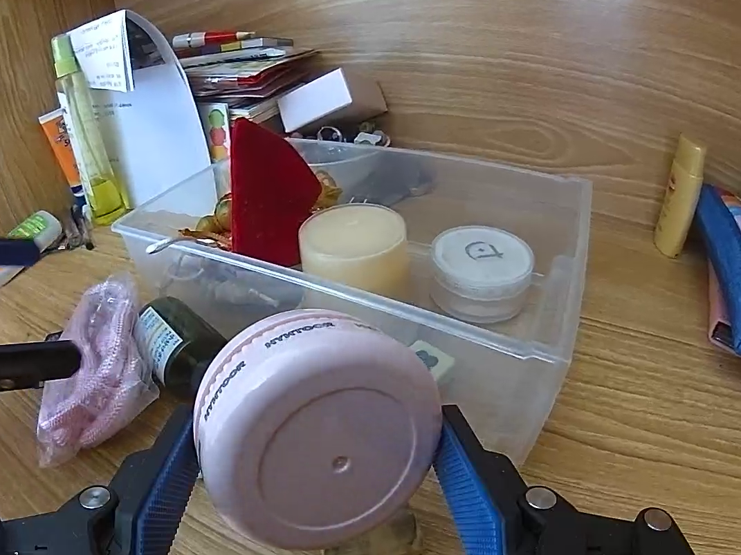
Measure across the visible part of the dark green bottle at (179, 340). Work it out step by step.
Real size ~ 3.7 cm
Edge pixels: (153, 371), (200, 316)
Size in the image = sqrt((200 - 153)**2 + (371 - 316)**2) = 72 px
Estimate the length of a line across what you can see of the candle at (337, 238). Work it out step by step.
Real size ~ 5.6 cm
Edge pixels: (299, 229), (408, 257)
Size in the image = sqrt((408 - 299)**2 + (257 - 229)**2) = 113 px
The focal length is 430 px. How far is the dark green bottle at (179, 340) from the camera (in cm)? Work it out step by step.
Distance = focal length * real size / size in the image = 430 * 3.7 / 72 = 22.1 cm
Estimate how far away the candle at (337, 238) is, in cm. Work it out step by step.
Distance = focal length * real size / size in the image = 430 * 5.6 / 113 = 21.3 cm
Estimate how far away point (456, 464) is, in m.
0.092
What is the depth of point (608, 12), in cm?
21.7
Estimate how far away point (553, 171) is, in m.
0.329
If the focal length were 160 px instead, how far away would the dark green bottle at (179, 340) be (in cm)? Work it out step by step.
Distance = focal length * real size / size in the image = 160 * 3.7 / 72 = 8.2 cm
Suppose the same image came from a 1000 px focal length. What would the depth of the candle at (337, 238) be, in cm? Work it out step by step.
Distance = focal length * real size / size in the image = 1000 * 5.6 / 113 = 49.6 cm
